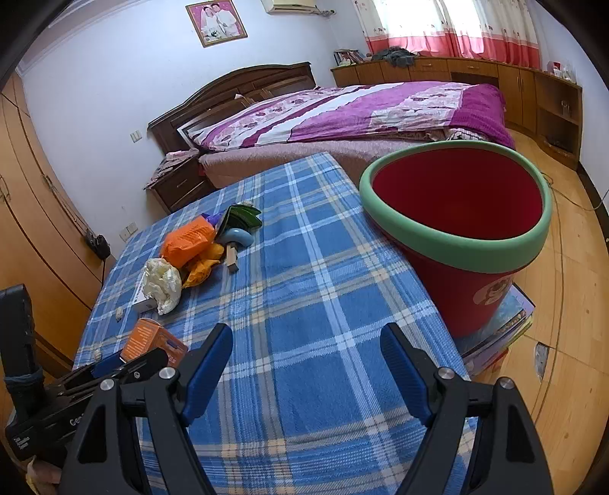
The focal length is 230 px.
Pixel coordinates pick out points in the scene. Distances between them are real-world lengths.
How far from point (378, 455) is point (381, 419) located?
0.03 metres

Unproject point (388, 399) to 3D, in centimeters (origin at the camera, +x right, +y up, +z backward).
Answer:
(5.3, -8.6, -12.5)

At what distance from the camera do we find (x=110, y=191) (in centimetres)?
137.7

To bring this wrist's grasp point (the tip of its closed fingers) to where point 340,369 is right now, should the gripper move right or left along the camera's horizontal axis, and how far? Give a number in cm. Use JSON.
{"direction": "right", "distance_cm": 2.3}

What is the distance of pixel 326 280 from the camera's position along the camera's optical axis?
0.696 feet

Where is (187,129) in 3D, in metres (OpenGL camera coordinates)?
(-1.030, 1.180, -1.604)

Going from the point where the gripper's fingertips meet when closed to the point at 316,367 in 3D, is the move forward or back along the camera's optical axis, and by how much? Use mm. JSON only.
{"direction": "forward", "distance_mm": 28}

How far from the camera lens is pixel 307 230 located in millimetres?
275

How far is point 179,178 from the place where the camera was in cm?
151.7

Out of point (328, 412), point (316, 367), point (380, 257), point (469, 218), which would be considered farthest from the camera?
point (469, 218)

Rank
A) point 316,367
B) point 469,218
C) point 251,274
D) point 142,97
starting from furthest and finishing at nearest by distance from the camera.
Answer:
point 142,97, point 469,218, point 251,274, point 316,367

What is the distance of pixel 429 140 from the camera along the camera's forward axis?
1.818ft

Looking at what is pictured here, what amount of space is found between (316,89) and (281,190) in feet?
8.73

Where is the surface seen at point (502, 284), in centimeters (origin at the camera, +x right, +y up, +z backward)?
(21.9, -2.2, -19.1)

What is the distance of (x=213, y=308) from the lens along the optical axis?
233 mm

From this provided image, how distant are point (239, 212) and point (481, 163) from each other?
0.37 meters

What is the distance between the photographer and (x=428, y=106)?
700 millimetres

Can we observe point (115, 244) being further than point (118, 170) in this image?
Yes

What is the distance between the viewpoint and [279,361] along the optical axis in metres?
0.17

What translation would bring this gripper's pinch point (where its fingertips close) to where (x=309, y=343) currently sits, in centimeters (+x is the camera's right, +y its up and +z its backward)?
(0.2, -2.4, -4.4)

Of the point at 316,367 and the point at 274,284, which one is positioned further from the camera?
the point at 274,284

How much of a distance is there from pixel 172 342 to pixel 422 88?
1.77m

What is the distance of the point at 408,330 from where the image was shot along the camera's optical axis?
0.504ft

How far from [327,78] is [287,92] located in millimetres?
943

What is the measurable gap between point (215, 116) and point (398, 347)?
91.24 inches

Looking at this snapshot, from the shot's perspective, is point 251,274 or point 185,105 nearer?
point 251,274

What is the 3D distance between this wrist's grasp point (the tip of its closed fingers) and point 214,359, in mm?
57
